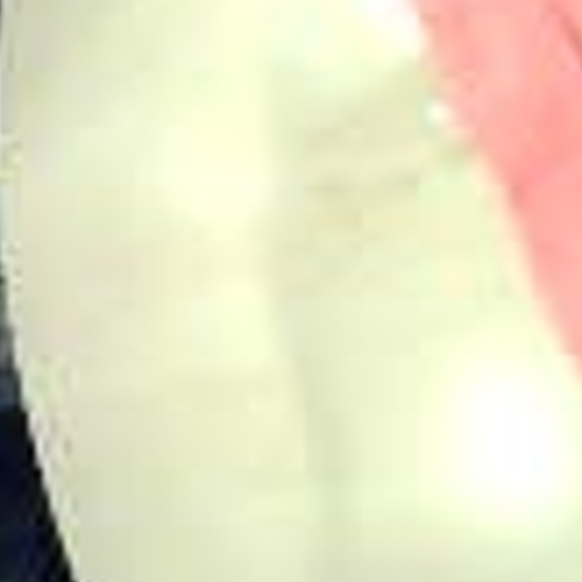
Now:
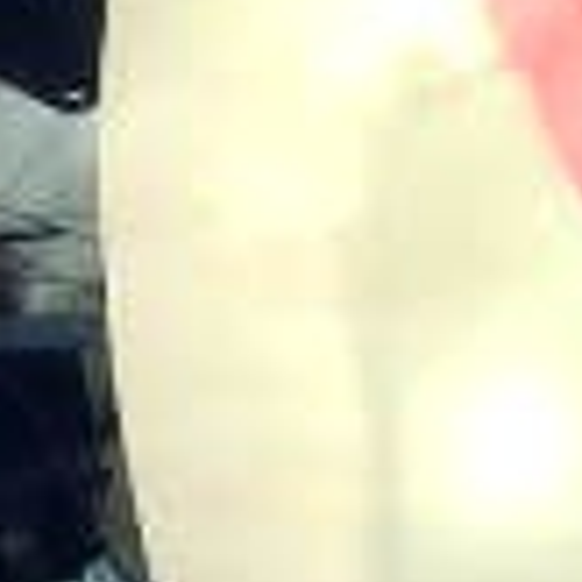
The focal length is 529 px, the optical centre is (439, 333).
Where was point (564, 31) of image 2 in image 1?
[558, 113]
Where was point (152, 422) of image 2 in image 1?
[96, 566]
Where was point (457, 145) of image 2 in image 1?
[407, 275]
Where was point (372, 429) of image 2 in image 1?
out of view
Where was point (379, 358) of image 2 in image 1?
[333, 547]
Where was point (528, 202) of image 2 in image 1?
[514, 364]
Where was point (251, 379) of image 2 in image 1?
[190, 546]
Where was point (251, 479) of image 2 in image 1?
out of view
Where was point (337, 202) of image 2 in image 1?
[256, 344]
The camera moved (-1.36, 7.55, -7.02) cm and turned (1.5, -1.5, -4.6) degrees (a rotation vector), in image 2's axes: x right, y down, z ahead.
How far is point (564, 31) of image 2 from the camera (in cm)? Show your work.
Same point in image 1: (558, 113)
Lens distortion: too large to triangulate
Depth ≈ 20.0 cm
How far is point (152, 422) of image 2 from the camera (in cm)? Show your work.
Same point in image 1: (96, 566)
Lens distortion: too large to triangulate
Depth ≈ 36.2 cm
